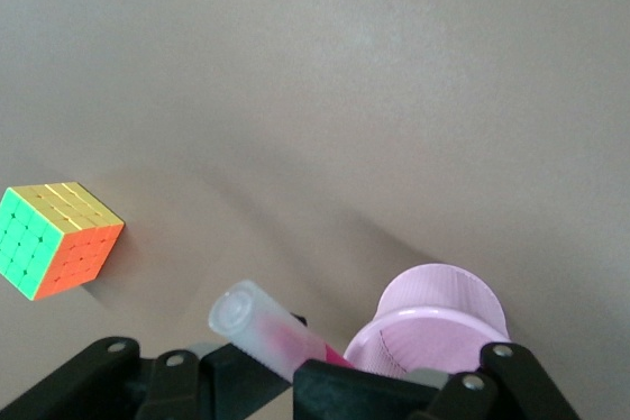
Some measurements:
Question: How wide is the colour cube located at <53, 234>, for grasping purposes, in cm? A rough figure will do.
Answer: About 9 cm, judging by the image.

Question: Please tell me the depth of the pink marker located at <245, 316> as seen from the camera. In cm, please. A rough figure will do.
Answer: Maybe 12 cm.

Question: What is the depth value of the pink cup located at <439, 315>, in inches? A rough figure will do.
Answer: It's 8 in away.

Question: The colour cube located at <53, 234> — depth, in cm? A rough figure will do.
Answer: Its depth is about 30 cm.

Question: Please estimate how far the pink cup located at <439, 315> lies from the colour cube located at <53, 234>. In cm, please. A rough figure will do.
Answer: That's roughly 26 cm.

